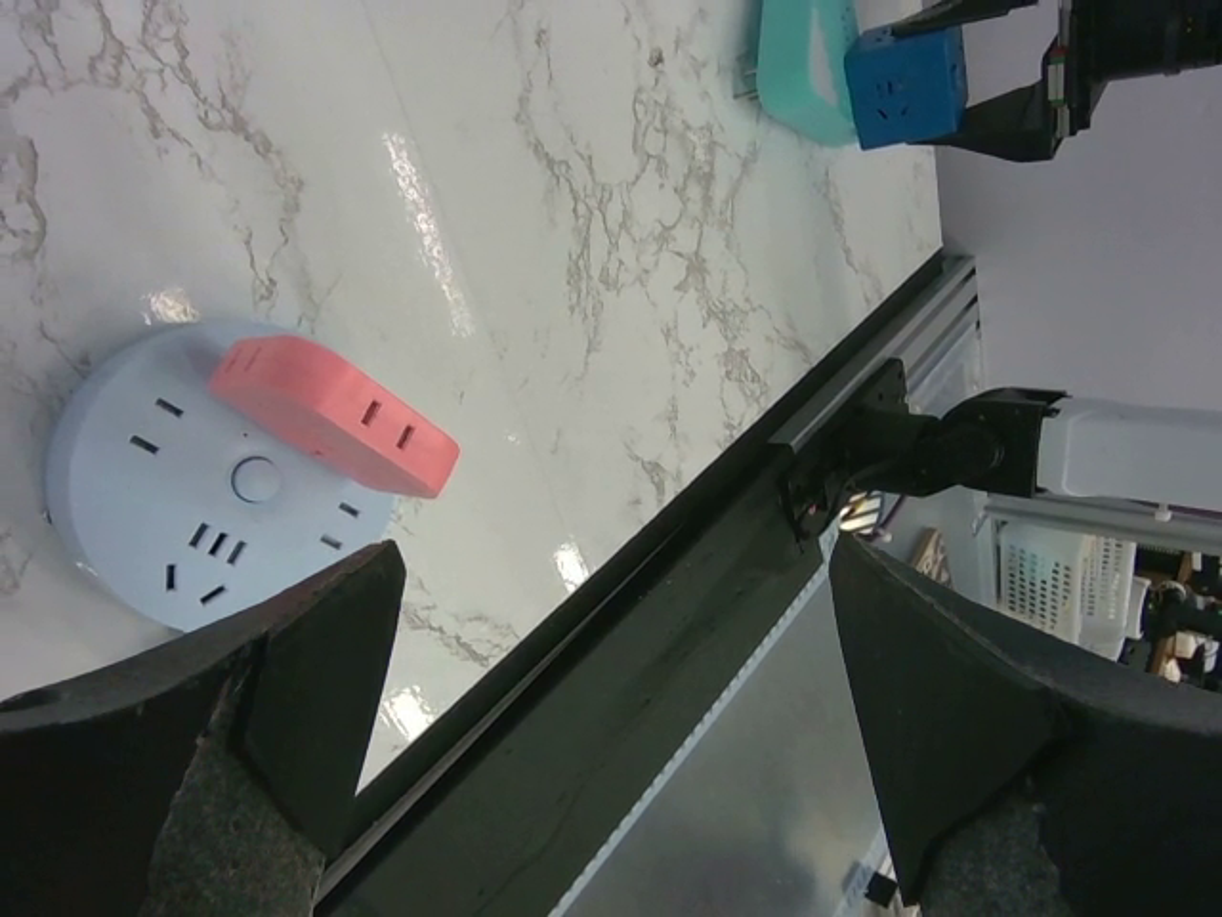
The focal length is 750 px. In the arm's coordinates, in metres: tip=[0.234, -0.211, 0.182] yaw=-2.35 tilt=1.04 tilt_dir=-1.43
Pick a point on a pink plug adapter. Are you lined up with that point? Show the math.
Pink plug adapter: pixel (298, 390)
Where the gripper would land if lowered straight down: (310, 482)
Error right in the picture ≈ -0.024 m
Error up in the picture ≈ 0.031 m
Picture right, in the arm's axes = (cos(yaw), sin(yaw)) = (cos(-2.35), sin(-2.35)) = (-0.703, -0.711)
Picture up, in the arm's axes = (-sin(yaw), cos(yaw)) = (0.711, -0.703)
Move = error right × picture right + error up × picture up = -0.024 × (-0.703, -0.711) + 0.031 × (0.711, -0.703) = (0.039, -0.005) m
Goal = tip + move = (0.234, -0.211) + (0.039, -0.005) = (0.273, -0.216) m
Length of the move = √(0.039² + (-0.005)²) = 0.039 m
Lined up (within 0.02 m)? 0.039 ≥ 0.02, so no
